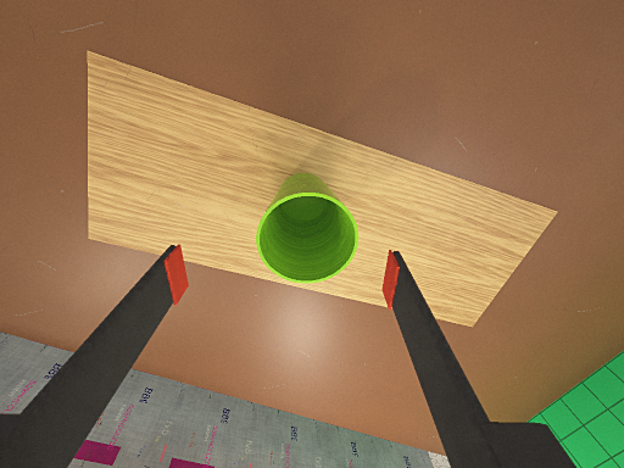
Give me the range from the camera to point (268, 293).
A: 16 inches
B: 28 inches
C: 10 inches
D: 47 inches

A

Quick one: how much further out is point (254, 439) than point (218, 326)?
A: 13 inches
B: 6 inches

B

Given 7 inches, is the cup located at (306, 232) nearer the camera than that?
A: No
B: Yes

A

